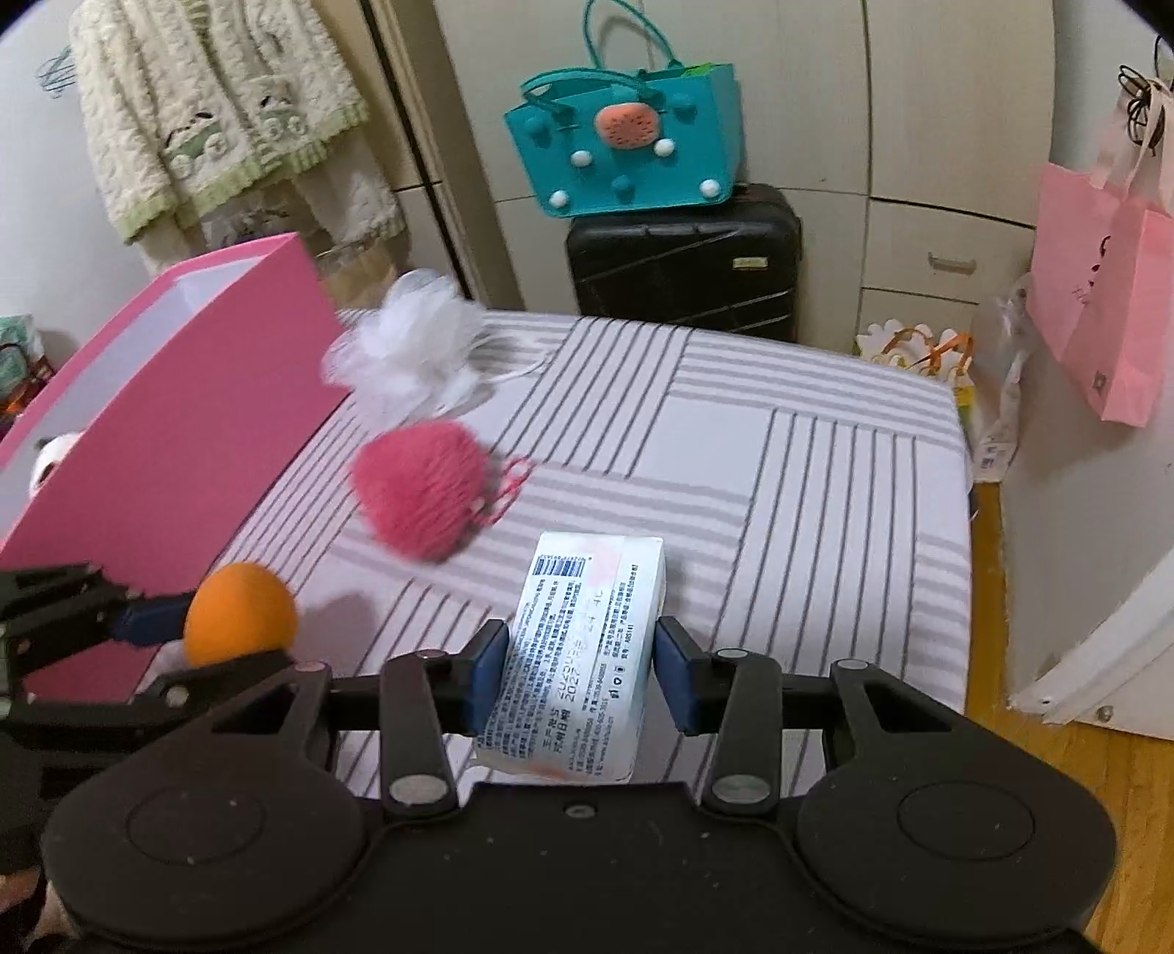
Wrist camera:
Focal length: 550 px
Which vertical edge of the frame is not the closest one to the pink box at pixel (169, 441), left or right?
right
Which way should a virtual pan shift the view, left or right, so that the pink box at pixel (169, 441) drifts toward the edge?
right
